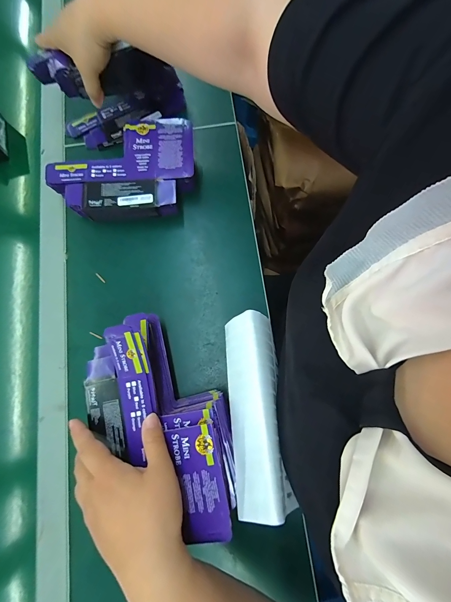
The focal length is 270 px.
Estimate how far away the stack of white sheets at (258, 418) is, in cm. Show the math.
Edges: (252, 309), (268, 526)
Actual size: about 25.0 cm
Apparent size = sqrt((268 - 252)^2 + (526 - 309)^2) = 218 px
Distance from the camera = focal length * actual size / apparent size = 270 * 25.0 / 218 = 31.0 cm
